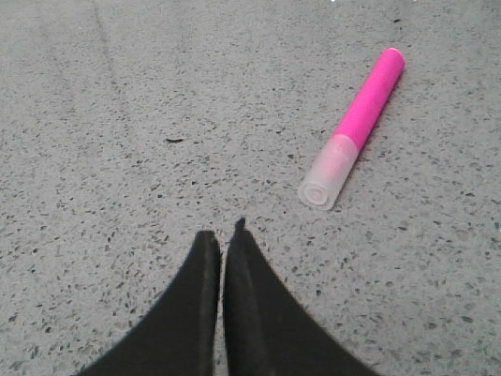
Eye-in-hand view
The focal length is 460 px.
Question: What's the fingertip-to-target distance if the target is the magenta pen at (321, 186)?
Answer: 98mm

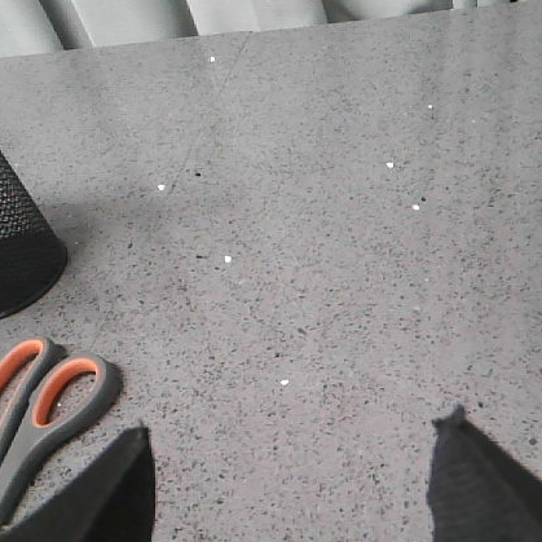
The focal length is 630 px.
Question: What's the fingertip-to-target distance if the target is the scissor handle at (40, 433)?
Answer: 241mm

